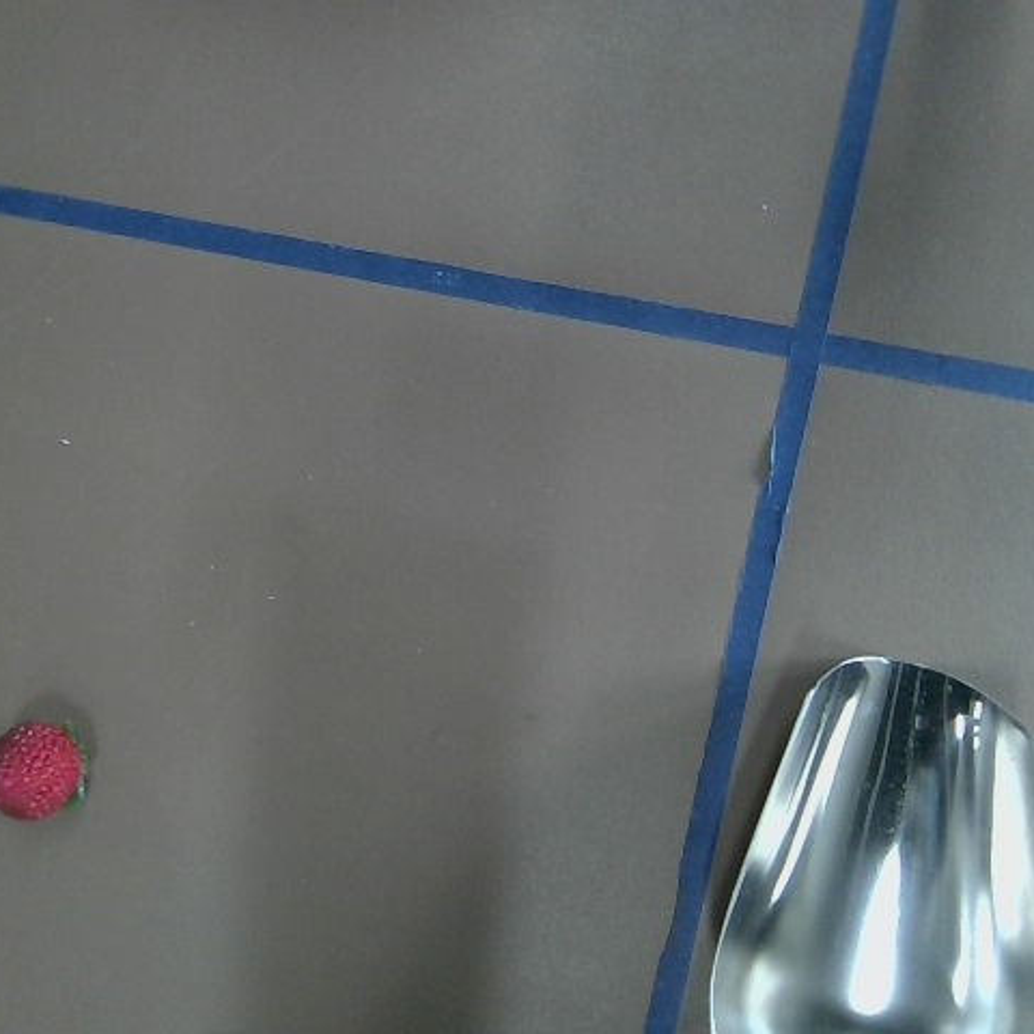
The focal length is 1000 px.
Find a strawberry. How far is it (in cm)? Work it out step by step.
Position in the image: (35, 763)
Edge pixels: (34, 722), (34, 819)
Size in pixels = 819 - 722 = 97 px
True size: about 3.2 cm
Distance from the camera = focal length * true size / size in pixels = 1000 * 3.2 / 97 = 33.0 cm
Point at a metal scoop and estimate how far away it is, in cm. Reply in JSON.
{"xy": [892, 899], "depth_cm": 30.0}
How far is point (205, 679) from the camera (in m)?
0.34
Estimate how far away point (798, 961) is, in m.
0.30
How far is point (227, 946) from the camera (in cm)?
34.5
